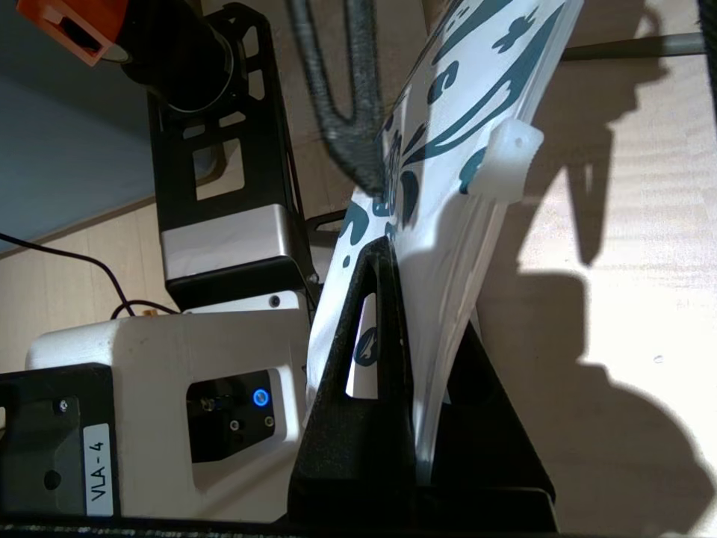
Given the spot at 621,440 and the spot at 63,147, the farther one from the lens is the spot at 63,147.
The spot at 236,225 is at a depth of forty-seven centimetres.
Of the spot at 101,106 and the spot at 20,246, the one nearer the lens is the spot at 101,106.
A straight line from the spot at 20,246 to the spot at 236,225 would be one hundred sixty-one centimetres long.
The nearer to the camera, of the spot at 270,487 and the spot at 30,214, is the spot at 270,487.
